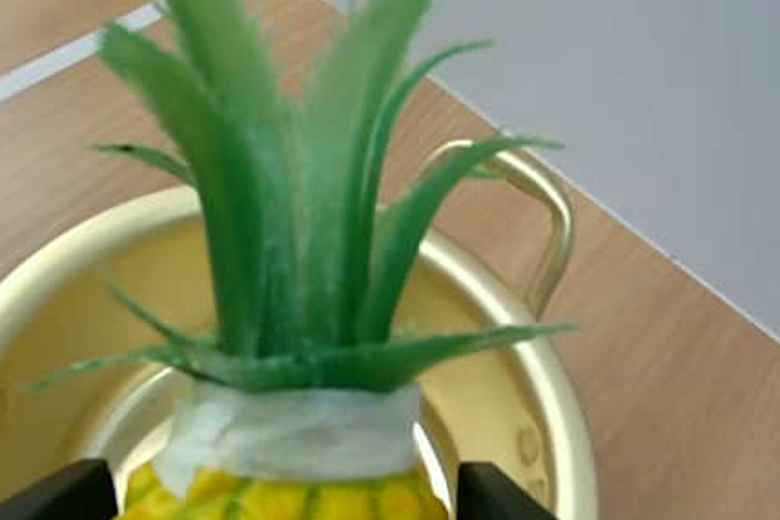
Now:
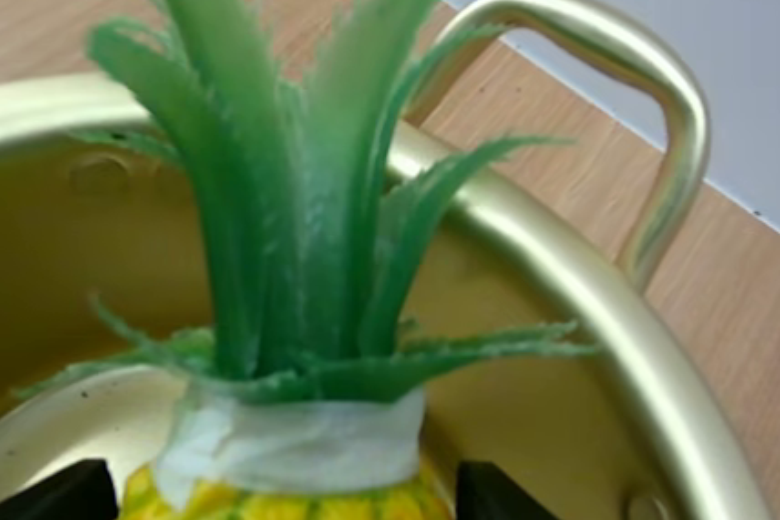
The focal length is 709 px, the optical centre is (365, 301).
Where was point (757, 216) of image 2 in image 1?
[672, 259]
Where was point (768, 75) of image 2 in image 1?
[670, 163]
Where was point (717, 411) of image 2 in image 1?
[557, 377]
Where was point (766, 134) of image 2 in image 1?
[674, 202]
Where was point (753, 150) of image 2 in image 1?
[667, 213]
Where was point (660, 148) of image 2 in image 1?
[603, 208]
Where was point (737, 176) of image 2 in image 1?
[658, 230]
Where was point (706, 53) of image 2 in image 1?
[630, 144]
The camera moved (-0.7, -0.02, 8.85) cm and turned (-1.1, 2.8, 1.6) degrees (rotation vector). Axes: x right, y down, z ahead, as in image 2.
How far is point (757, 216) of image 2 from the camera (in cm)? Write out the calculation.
Same point in image 1: (672, 259)
Lens distortion: small
Without the rotation = (672, 259) rotated by (1.1, -2.8, -1.6) degrees = (631, 238)
Parallax in x = 631 - 757 = -126 px
Pixels from centre = 631 - 365 = 266 px
Depth = (focal length * move right - pixels from centre * move ahead) / parallax = (709 * (-0.7) - 266 * 8.85) / (-126) = (-496.3 - 2354.1) / (-126) = -2850.4 / (-126) = 22.6 cm
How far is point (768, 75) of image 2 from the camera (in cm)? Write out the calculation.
Same point in image 1: (670, 163)
Lens distortion: small
Without the rotation = (670, 163) rotated by (1.1, -2.8, -1.6) degrees = (627, 144)
Parallax in x = 627 - 768 = -141 px
Pixels from centre = 627 - 365 = 262 px
Depth = (focal length * move right - pixels from centre * move ahead) / parallax = (709 * (-0.7) - 262 * 8.85) / (-141) = (-496.3 - 2318.7) / (-141) = -2815 / (-141) = 20.0 cm
